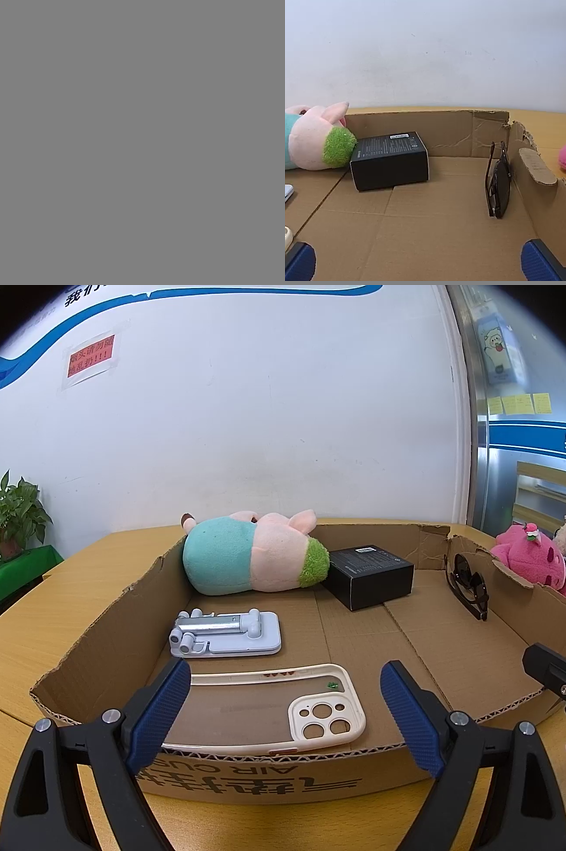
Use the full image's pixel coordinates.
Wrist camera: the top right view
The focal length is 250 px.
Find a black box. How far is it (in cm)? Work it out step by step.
Position in the image: (390, 160)
Opposite edges: (350, 166), (428, 156)
Span in the image = sqrt((428 - 350)^2 + (166 - 156)^2) = 79 px
Physical span: about 10.0 cm
Distance = focal length * physical span / span in the image = 250 * 10.0 / 79 = 31.6 cm
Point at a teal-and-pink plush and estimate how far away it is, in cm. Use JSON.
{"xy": [299, 142], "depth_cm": 33.7}
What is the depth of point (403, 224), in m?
0.260
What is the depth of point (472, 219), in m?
0.264
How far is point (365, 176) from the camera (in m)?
0.319
